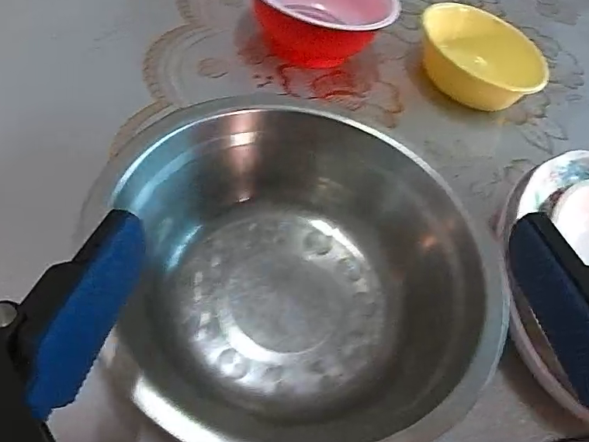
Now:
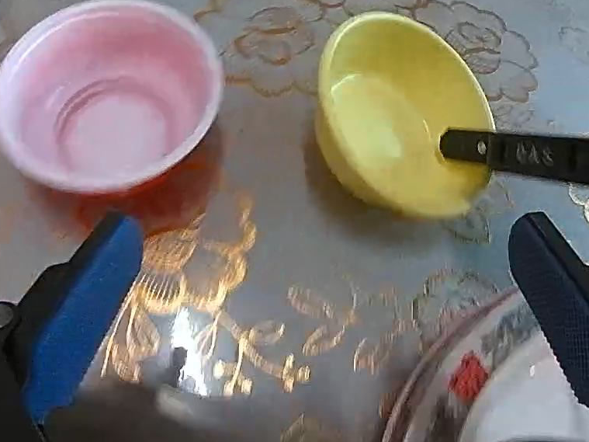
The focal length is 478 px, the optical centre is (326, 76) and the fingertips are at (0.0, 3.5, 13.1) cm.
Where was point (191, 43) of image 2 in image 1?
out of view
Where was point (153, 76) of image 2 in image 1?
[345, 1]
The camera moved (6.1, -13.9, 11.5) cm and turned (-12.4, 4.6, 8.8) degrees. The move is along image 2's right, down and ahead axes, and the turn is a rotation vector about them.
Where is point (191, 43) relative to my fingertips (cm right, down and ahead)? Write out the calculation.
Match in image 1: out of view, so can't triangulate
Depth ~ 24.0 cm
Right of the camera ~ -7.0 cm
Down from the camera ~ -1.7 cm
Offset = (right, down, depth) - fingertips = (-7.0, -1.7, 24.0) - (0.0, 3.5, 13.1) = (-7.0, -5.2, 10.9) cm
Between the fingers? no
